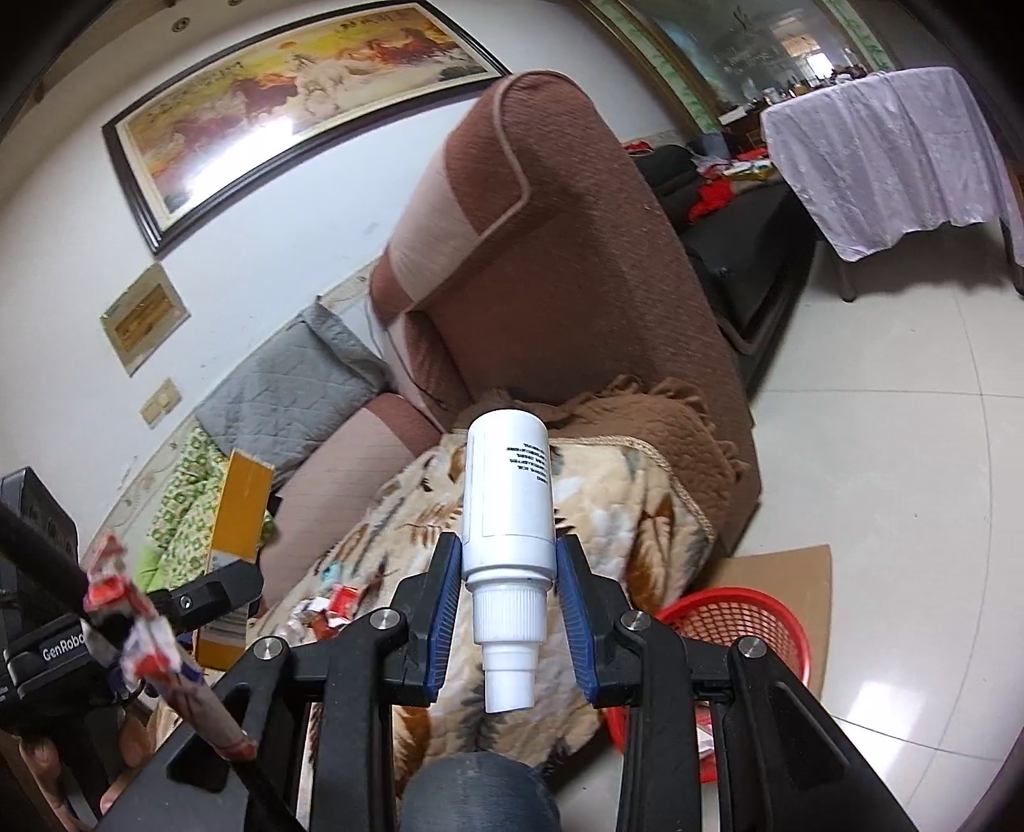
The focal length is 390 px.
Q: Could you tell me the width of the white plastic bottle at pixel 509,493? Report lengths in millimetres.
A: 28
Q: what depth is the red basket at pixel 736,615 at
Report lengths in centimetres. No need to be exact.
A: 35
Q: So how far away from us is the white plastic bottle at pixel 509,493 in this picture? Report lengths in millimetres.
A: 120
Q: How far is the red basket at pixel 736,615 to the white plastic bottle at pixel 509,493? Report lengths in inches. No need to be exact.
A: 15
